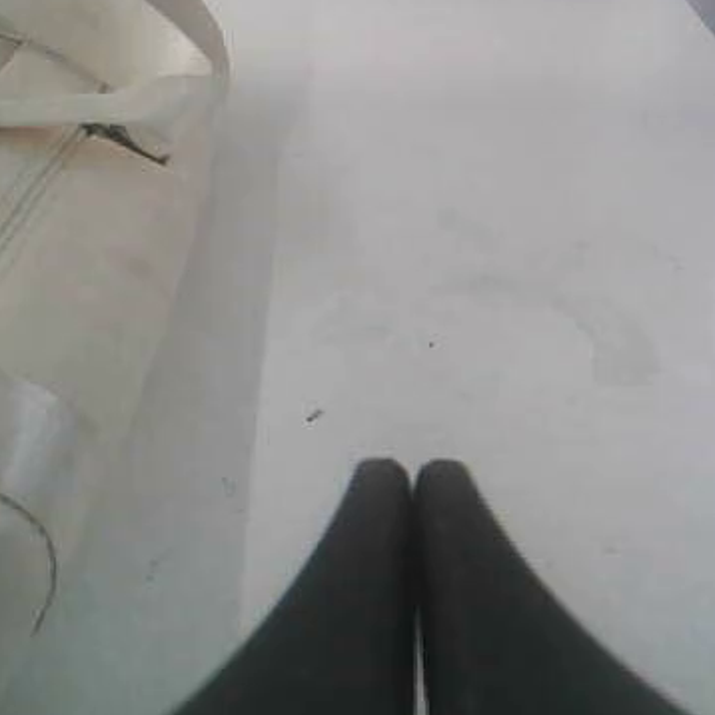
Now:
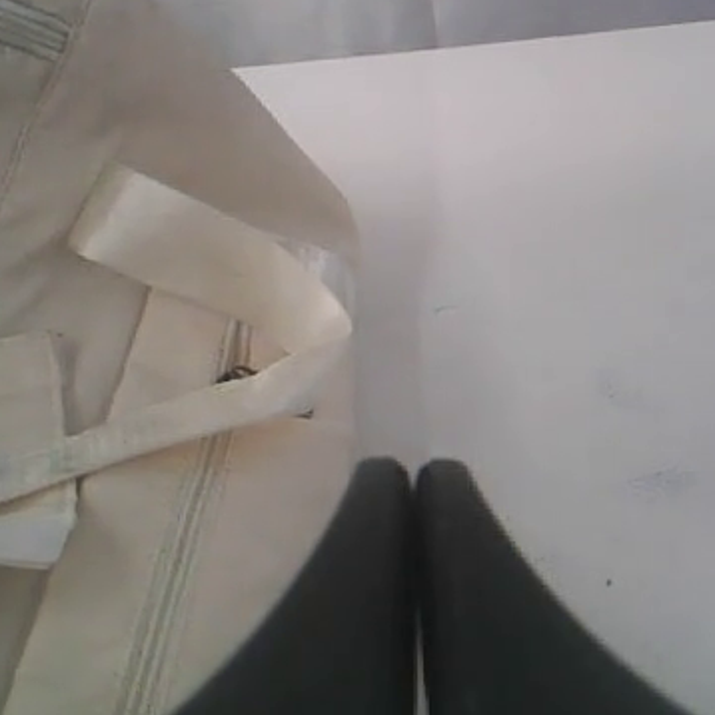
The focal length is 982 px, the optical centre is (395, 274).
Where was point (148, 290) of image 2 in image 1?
[17, 45]
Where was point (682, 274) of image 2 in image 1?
[523, 150]
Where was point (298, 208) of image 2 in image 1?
[172, 14]
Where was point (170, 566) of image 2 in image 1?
[8, 210]
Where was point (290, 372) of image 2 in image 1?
[147, 94]
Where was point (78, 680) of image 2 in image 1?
out of view
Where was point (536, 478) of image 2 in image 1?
[371, 274]
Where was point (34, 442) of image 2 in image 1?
out of view
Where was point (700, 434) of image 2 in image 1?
[523, 254]
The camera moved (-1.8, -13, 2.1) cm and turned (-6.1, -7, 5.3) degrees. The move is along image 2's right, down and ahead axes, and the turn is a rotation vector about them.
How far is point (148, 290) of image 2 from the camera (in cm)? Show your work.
Match in image 1: (17, 45)
Lens distortion: small
With the camera's turn undone = (17, 45) rotated by (6.1, 7, -5.3) degrees = (117, -26)
Disparity in y = -26 - 290 = -316 px
Pixels from centre = -26 - 274 = -300 px
Depth = (focal length * move down - pixels from centre * move ahead) / disparity = (982 * (-13) - (-300) * 2.1) / (-316) = (-12766 - (-630)) / (-316) = -12136 / (-316) = 38.4 cm
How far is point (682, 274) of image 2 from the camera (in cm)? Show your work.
Match in image 1: (523, 150)
Lens distortion: small
With the camera's turn undone = (523, 150) rotated by (6.1, 7, -5.3) degrees = (634, 20)
Disparity in y = 20 - 274 = -254 px
Pixels from centre = 20 - 274 = -254 px
Depth = (focal length * move down - pixels from centre * move ahead) / disparity = (982 * (-13) - (-254) * 2.1) / (-254) = (-12766 - (-533.4)) / (-254) = -12232.6 / (-254) = 48.2 cm
